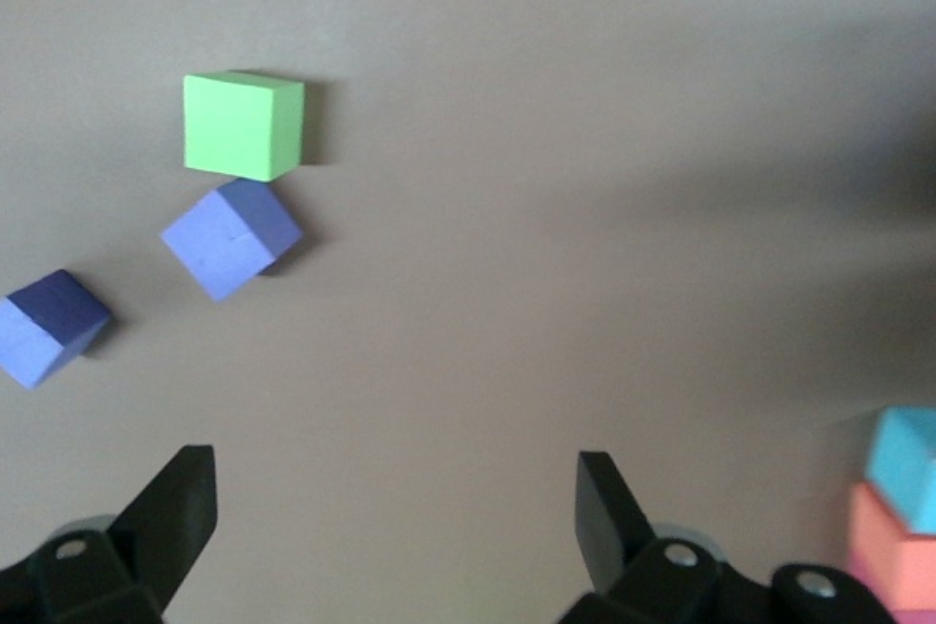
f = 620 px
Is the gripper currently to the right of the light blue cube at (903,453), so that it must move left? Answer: No
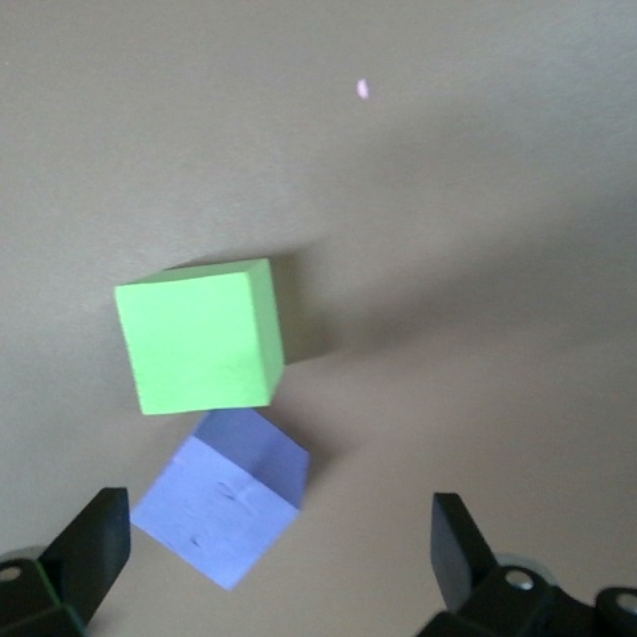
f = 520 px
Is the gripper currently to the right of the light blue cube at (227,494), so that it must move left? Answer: Yes
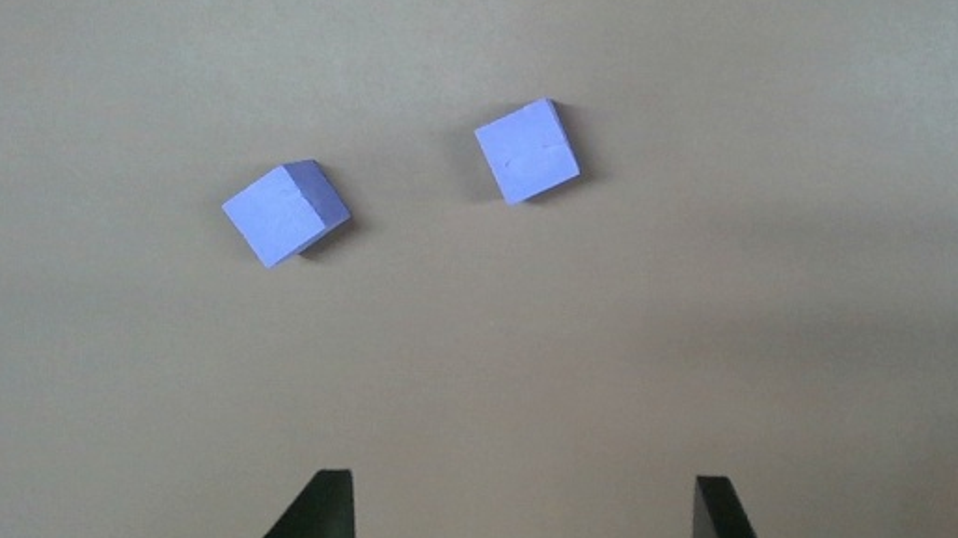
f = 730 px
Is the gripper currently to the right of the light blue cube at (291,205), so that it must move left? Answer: Yes
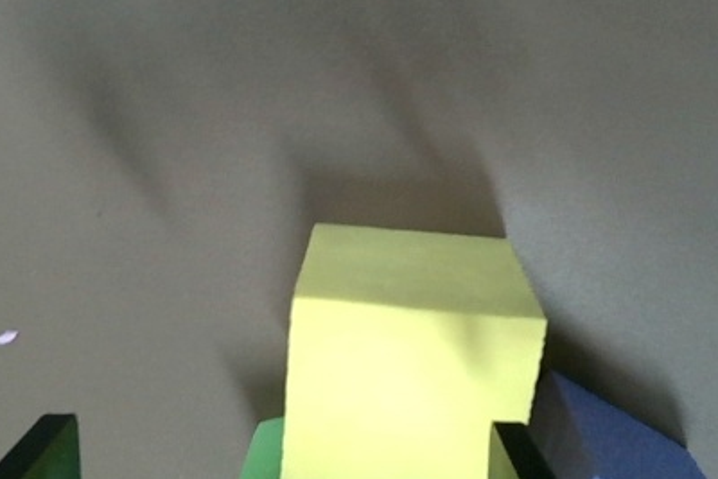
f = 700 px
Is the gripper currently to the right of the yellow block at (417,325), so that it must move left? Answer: No
